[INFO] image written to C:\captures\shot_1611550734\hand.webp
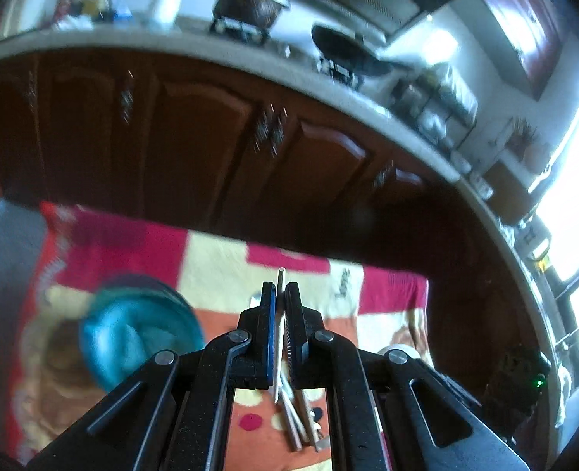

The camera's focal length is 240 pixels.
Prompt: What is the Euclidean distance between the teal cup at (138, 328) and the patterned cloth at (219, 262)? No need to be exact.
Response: 173 mm.

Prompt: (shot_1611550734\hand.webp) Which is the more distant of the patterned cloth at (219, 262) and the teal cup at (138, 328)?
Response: The patterned cloth.

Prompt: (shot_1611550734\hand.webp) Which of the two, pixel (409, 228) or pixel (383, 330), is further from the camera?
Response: Pixel (409, 228).

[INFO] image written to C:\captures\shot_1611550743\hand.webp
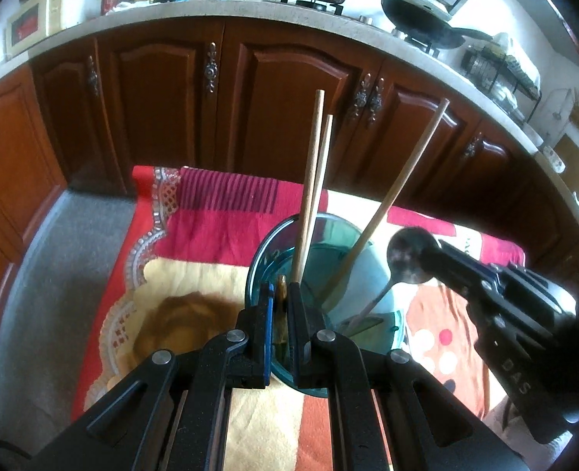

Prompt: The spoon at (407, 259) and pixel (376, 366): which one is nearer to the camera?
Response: Pixel (376, 366).

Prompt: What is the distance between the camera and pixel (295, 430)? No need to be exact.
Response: 187 mm.

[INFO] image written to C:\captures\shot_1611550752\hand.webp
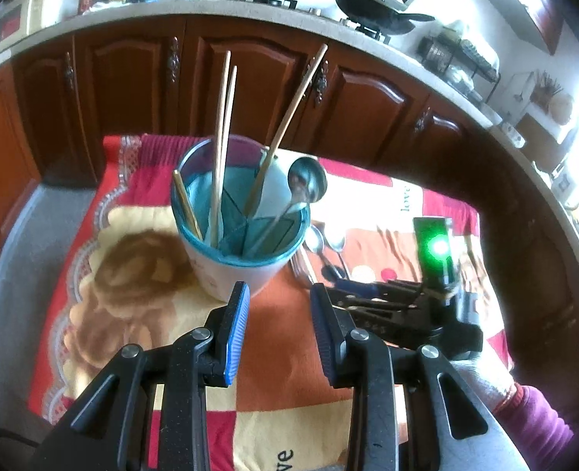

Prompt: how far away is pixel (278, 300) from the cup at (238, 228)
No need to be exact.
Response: 108 mm.

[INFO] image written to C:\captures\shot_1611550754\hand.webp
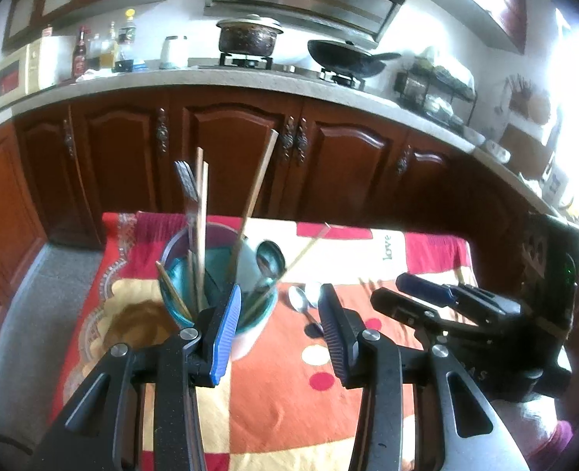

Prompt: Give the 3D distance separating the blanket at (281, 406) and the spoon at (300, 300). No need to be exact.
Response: 172 mm.

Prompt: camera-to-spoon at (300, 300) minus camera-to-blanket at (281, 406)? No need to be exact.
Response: 131 mm.

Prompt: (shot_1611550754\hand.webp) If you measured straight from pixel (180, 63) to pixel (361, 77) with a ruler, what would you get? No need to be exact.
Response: 691 mm.

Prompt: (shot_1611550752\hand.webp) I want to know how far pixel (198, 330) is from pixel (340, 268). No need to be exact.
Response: 279 mm.

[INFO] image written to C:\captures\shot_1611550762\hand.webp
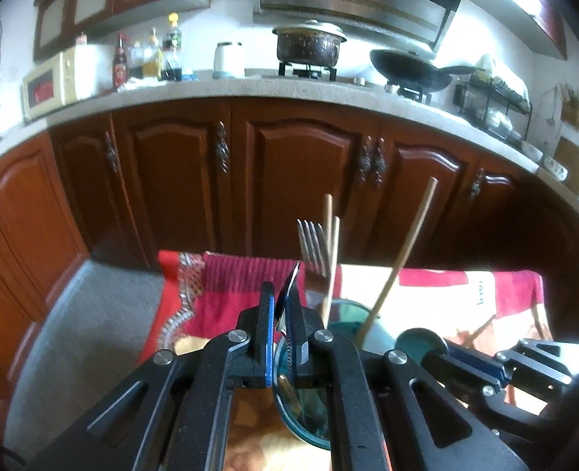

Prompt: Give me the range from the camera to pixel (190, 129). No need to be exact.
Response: 577 mm.

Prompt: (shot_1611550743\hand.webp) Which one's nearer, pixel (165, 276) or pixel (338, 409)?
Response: Pixel (338, 409).

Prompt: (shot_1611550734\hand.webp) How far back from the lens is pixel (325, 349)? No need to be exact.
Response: 75 mm.

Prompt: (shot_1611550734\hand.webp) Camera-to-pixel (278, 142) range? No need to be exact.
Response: 653 mm.

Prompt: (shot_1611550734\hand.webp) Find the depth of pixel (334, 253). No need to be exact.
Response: 1117 mm.

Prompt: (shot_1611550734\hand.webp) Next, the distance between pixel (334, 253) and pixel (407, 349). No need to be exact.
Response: 683 mm.

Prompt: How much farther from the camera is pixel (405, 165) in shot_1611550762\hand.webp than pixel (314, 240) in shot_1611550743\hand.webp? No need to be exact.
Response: 448 mm.

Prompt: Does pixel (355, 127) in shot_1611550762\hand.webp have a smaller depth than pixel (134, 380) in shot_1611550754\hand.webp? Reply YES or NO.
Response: NO.

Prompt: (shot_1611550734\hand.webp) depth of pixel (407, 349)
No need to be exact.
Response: 460 mm.

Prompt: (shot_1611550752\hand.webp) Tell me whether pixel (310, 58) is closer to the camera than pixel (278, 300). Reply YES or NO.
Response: NO.

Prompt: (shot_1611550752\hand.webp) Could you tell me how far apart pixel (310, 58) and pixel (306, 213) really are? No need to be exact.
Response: 584 mm.

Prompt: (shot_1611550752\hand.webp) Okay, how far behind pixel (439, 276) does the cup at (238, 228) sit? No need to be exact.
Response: 70 mm.

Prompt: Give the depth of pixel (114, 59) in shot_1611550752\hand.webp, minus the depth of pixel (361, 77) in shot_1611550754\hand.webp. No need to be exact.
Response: -360 mm.

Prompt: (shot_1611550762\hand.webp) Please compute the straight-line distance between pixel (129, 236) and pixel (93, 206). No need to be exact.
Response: 206 mm.

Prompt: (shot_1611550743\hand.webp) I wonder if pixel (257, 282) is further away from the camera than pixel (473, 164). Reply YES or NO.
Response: NO.

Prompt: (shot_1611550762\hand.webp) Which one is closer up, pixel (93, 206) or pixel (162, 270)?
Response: Pixel (162, 270).

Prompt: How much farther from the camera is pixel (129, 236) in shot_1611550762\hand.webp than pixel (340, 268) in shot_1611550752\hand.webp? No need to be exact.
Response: 472 mm.

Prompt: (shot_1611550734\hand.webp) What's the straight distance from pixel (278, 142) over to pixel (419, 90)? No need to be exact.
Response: 906 mm.

